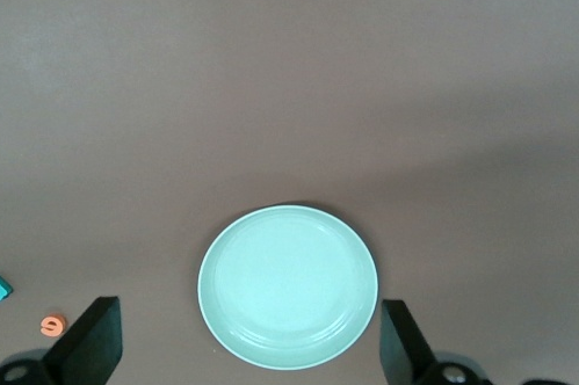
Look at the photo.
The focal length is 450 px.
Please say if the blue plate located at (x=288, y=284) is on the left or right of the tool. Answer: right
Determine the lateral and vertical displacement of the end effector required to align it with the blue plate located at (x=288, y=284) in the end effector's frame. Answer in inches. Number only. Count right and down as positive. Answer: [0.7, 5.5]
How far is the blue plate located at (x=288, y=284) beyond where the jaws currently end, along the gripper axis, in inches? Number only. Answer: 13.3
